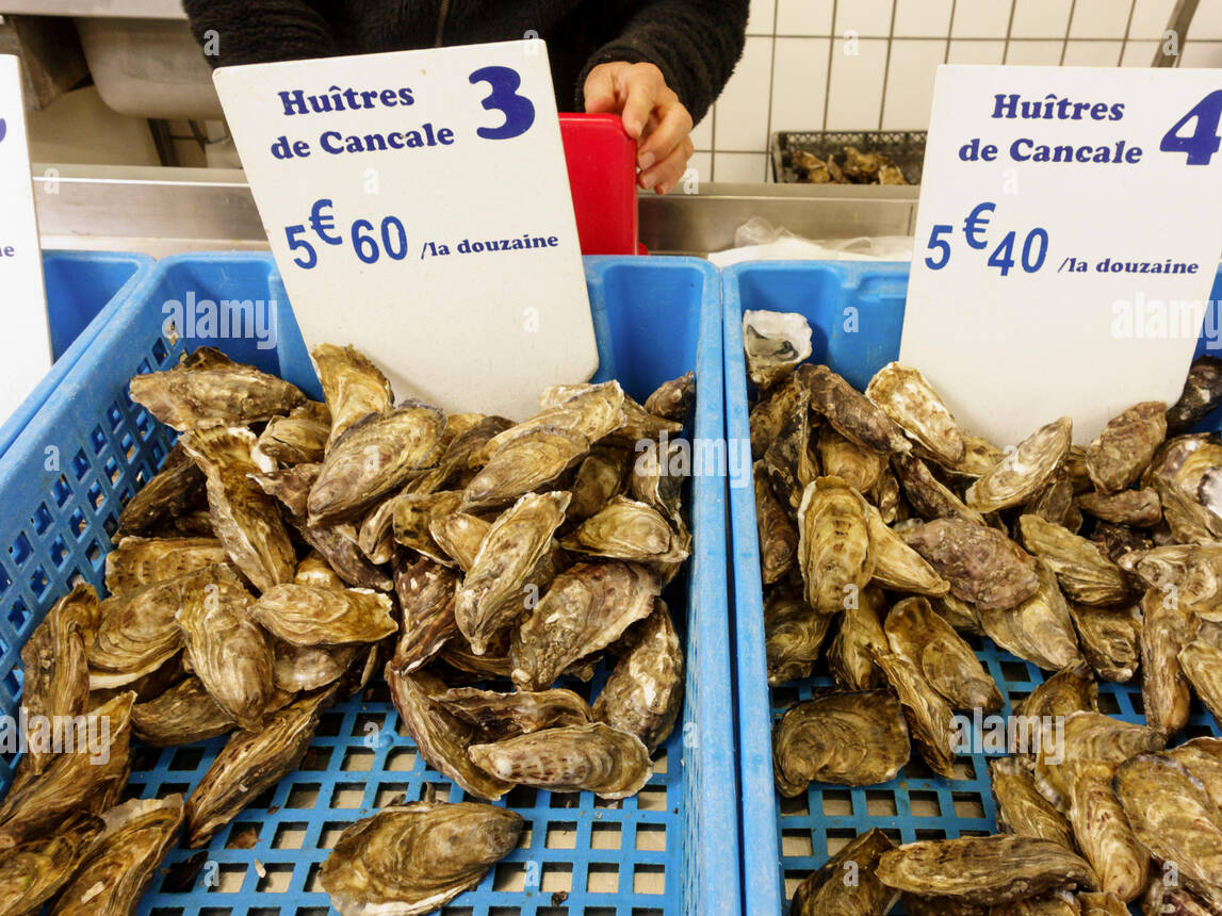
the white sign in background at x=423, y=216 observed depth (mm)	557
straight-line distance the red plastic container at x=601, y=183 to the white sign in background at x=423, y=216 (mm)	160
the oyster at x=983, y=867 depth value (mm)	430
